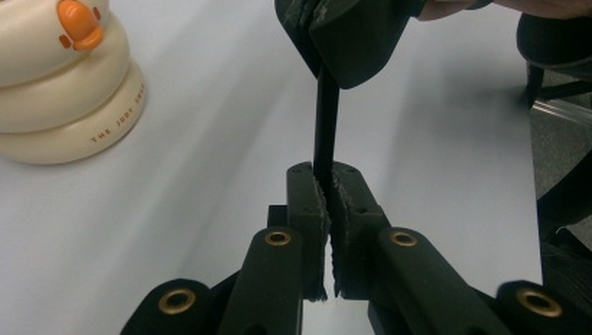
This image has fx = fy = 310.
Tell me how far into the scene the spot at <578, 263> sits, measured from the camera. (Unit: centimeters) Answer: 28.4 cm
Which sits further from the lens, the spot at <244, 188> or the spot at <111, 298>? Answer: The spot at <244, 188>
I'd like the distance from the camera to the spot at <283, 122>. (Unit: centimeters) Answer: 23.5 cm
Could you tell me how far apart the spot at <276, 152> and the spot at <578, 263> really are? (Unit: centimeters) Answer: 29.4 cm
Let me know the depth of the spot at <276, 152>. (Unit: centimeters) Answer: 22.2 cm
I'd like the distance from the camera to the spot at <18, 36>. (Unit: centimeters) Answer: 12.9 cm
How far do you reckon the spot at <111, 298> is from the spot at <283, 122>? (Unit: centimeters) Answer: 15.4 cm
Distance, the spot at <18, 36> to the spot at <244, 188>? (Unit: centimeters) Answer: 13.1 cm
